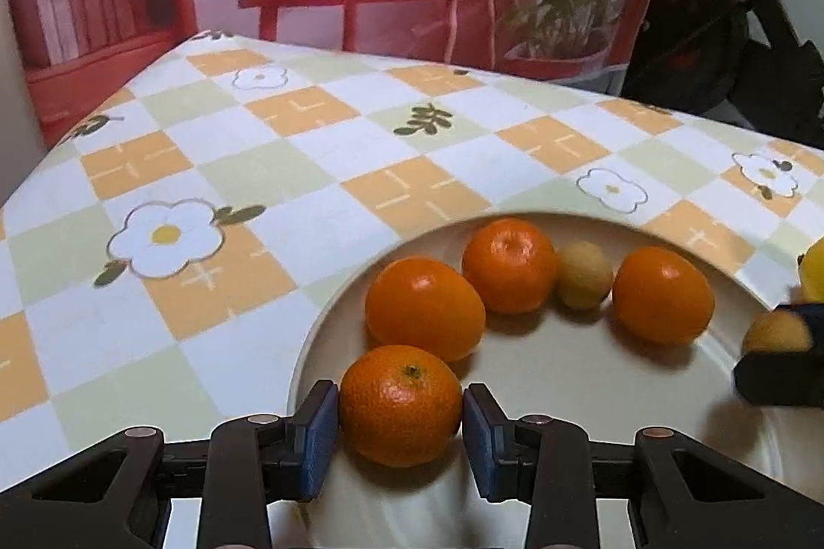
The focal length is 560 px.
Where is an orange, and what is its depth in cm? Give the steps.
Position in the image: (398, 397)
Edges: (400, 345), (400, 467)
Size in pixels = 467 - 345 = 122 px
Real size ≈ 3.4 cm
Distance = focal length · real size / size in pixels = 560 · 3.4 / 122 = 15.6 cm
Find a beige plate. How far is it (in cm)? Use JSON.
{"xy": [567, 366], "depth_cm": 19.9}
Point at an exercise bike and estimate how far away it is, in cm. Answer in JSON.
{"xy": [696, 57], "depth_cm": 114.3}
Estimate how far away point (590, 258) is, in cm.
21.1
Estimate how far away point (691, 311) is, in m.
0.192
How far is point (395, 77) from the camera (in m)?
0.384
